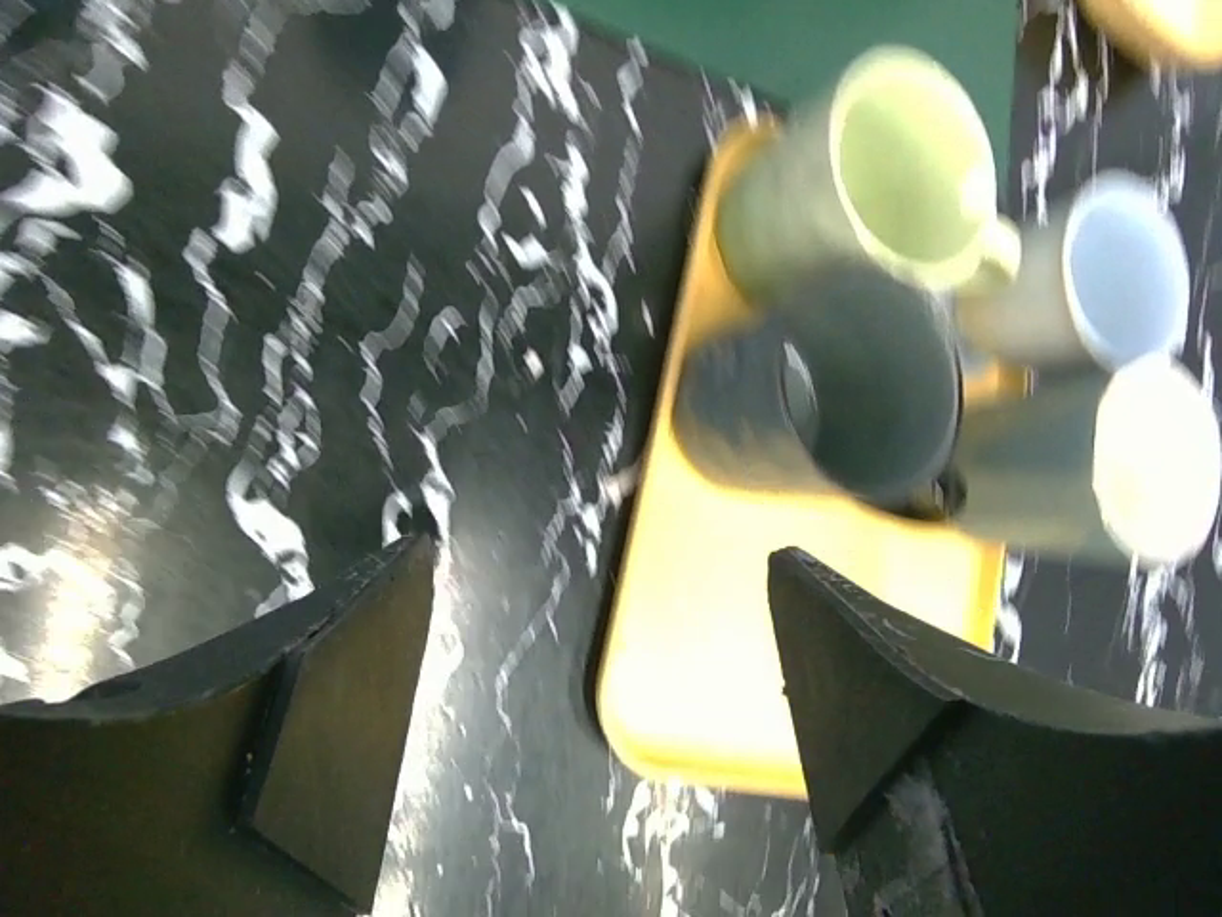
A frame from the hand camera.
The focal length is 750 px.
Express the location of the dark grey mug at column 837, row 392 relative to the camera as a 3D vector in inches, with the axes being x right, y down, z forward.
(4.1, -1.3, 13.6)

